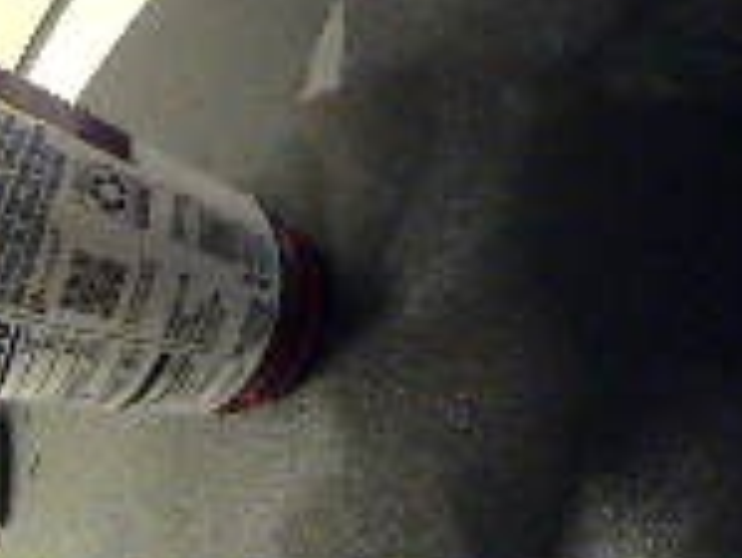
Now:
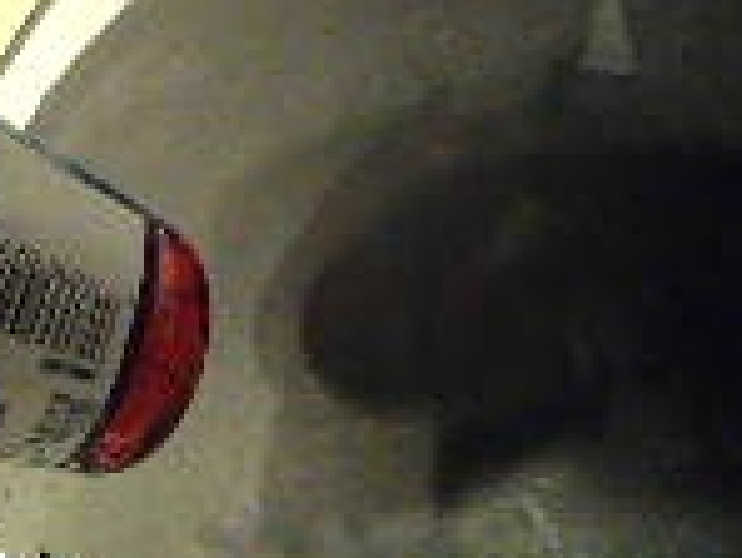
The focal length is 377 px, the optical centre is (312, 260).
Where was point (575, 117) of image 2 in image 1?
[301, 142]
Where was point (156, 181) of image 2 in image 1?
hidden
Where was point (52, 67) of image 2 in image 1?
hidden
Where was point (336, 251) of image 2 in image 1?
hidden
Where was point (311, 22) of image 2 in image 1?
[154, 122]
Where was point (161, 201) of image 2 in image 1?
hidden
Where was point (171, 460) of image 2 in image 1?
[93, 517]
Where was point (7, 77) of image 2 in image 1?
out of view
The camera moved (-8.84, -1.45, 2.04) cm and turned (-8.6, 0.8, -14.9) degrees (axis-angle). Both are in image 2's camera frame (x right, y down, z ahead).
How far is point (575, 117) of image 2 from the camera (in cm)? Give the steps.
In image 1: (301, 142)
Lens distortion: too large to triangulate
Depth ≈ 11.7 cm
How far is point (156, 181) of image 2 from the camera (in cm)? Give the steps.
In image 1: hidden, so can't triangulate
Depth ≈ 25.3 cm
